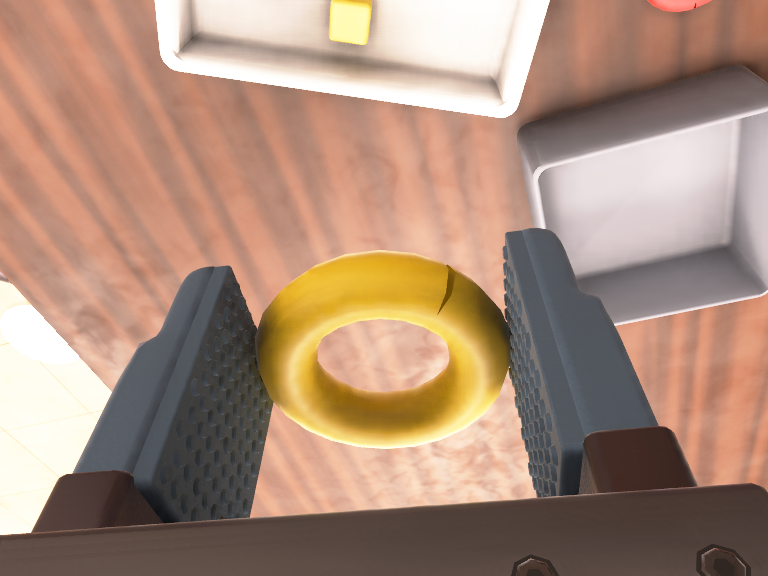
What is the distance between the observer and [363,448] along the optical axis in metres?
0.688

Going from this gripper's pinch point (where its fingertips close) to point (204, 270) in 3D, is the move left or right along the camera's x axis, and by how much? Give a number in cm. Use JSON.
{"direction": "left", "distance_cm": 3.6}

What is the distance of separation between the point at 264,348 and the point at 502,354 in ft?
0.165

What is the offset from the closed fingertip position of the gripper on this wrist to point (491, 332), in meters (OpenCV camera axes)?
(0.023, 0.003, -0.014)

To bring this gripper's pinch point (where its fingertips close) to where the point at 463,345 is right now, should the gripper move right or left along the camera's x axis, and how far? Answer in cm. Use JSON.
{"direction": "right", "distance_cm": 1.8}

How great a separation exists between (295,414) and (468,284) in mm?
51

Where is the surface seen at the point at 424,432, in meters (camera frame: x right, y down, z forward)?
(0.010, 0.034, 0.137)

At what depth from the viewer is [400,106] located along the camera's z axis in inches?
16.57

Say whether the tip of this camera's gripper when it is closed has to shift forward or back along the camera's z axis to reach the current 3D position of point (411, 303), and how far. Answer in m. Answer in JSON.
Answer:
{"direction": "back", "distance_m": 0.020}

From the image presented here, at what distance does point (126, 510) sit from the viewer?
8.0 centimetres

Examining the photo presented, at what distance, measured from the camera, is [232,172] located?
45.7 centimetres

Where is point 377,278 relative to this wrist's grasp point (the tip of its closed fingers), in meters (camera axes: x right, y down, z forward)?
(0.000, -0.008, -0.021)

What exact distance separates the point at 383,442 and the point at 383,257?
0.167ft

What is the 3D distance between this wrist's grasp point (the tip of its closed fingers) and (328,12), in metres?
0.293

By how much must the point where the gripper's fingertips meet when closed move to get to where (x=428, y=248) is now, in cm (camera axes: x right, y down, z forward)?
(4.0, -4.0, 37.0)

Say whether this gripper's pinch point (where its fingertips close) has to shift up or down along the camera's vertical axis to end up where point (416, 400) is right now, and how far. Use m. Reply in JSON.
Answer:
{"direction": "down", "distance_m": 0.021}

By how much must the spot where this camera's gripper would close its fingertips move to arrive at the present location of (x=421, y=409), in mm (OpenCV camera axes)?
(10, 23, 5)

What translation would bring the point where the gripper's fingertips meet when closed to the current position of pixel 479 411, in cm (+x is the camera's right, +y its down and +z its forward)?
(2.3, 2.2, 0.1)

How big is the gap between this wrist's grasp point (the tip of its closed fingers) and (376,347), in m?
0.451

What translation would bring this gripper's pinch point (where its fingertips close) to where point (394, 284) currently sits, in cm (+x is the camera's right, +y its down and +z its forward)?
(0.3, -0.7, -2.1)
